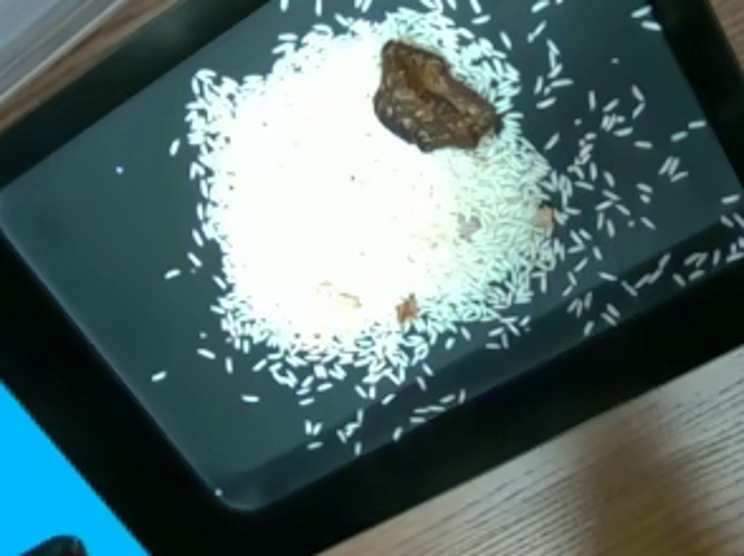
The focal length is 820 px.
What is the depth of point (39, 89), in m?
0.29
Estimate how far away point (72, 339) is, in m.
0.33
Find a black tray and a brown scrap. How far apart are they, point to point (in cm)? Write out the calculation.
Black tray: pixel (41, 238), depth: about 31.7 cm
Brown scrap: pixel (431, 107), depth: about 28.5 cm
Gap across the image: about 15.8 cm
Depth gap = 31.7 - 28.5 = 3.2 cm
Straight-line distance = sqrt(gap across the image^2 + depth gap^2) = sqrt(15.8^2 + 3.2^2) = 16.1 cm
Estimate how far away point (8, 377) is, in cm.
29.9
